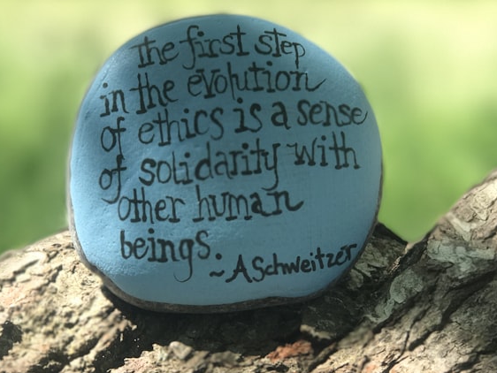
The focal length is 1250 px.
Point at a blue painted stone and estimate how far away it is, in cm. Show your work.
Pixel: (222, 168)
Opposite edges: (68, 192), (378, 141)
Span in pixels = sqrt((378 - 68)^2 + (192 - 141)^2) = 314 px
Actual span ≈ 9.3 cm
Depth = focal length * actual span / span in pixels = 1250 * 9.3 / 314 = 37.0 cm
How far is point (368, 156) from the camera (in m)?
0.378
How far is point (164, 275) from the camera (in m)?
0.367
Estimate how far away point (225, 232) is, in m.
0.368
